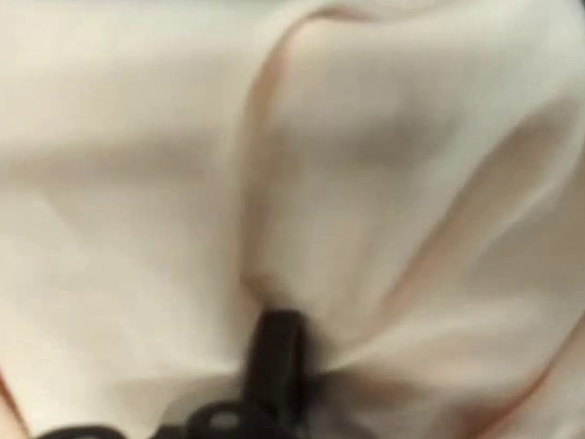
Tell which is farther away: point 159,437 or point 85,33. point 85,33
Report the depth value at the peach fabric at 124,167. Report lengths in m. 0.151 m
Can you tell how far point 448,299 is from the camera? Report lengths in m. 0.149 m
Say how far the peach fabric at 124,167 is from point 227,95. Report lengths in m. 0.024 m
I'd like the distance from the camera to point 227,95. Report lengths in m. 0.147 m
